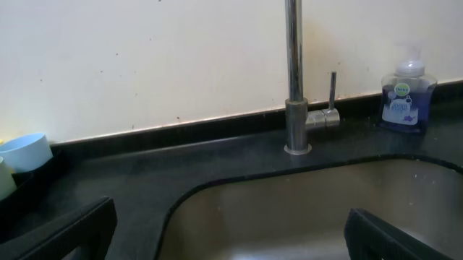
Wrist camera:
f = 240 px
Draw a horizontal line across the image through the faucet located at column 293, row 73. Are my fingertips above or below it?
Below.
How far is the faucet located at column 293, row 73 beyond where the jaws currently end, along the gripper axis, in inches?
10.9 inches.
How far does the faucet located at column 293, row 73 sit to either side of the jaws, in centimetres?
Right: 7.3 centimetres.
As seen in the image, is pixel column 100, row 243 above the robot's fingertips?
No.
